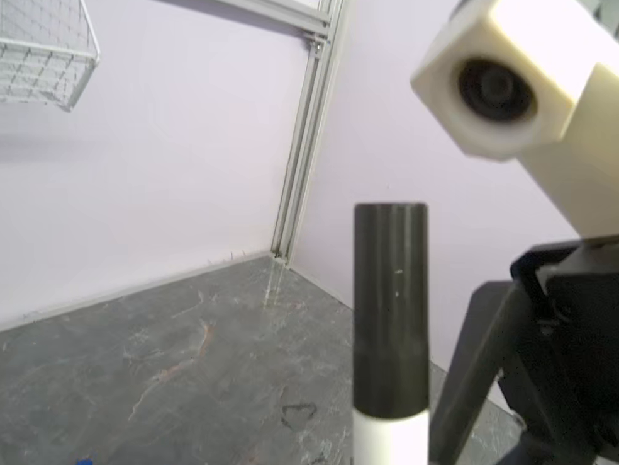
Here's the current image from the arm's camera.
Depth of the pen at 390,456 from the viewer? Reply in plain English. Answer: The pen at 390,456 sits 65mm from the camera.
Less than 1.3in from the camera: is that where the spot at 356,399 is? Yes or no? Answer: no
